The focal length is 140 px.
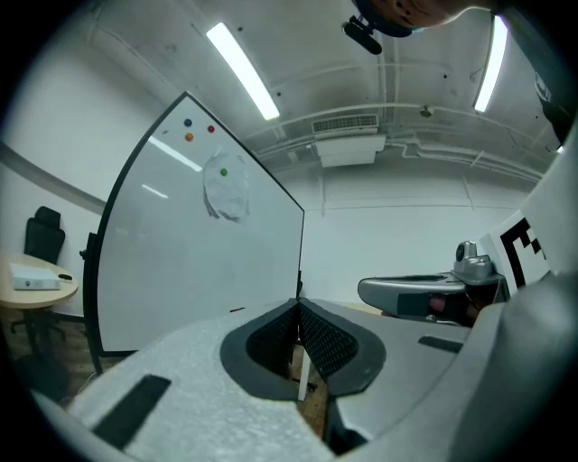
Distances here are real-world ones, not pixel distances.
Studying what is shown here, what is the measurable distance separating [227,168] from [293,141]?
77.98 inches

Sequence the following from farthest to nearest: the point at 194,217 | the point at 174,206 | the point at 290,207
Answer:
the point at 290,207
the point at 194,217
the point at 174,206

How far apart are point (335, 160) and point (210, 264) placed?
2253 millimetres

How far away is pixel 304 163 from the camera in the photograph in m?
2.500

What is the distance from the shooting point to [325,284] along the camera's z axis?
6.010 ft

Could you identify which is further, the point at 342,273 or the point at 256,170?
the point at 342,273

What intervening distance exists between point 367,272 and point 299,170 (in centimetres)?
223.1

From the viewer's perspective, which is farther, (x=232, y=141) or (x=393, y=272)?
(x=393, y=272)

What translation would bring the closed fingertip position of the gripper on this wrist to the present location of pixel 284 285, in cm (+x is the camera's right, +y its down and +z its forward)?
(-6.3, 34.4, 86.4)

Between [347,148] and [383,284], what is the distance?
7.186ft

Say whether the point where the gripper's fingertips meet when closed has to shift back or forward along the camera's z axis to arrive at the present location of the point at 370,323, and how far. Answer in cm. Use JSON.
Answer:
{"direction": "back", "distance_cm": 5.1}

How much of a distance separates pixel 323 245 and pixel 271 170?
195.2cm

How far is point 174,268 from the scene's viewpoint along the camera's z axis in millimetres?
349

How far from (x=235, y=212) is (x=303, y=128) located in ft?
7.336

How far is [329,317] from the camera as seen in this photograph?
7.4cm

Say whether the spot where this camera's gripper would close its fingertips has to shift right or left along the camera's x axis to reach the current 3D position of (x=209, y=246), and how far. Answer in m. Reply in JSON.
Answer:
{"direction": "left", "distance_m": 0.323}

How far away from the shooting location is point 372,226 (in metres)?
1.836

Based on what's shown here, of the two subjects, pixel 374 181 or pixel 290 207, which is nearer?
pixel 290 207

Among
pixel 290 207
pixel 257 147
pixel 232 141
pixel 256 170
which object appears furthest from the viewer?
pixel 257 147

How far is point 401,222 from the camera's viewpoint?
5.503ft

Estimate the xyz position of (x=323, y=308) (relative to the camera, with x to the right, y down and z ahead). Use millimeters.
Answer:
(23, 55, 90)

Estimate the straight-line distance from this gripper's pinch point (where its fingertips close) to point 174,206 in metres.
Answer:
0.476

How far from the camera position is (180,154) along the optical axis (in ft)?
1.144

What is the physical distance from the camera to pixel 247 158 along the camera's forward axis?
0.651 m

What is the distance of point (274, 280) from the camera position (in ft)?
2.803

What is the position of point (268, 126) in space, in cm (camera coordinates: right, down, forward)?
(-37.5, -168.2, 182.9)

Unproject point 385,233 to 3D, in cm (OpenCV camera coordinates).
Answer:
(133.0, 1.2, 173.6)
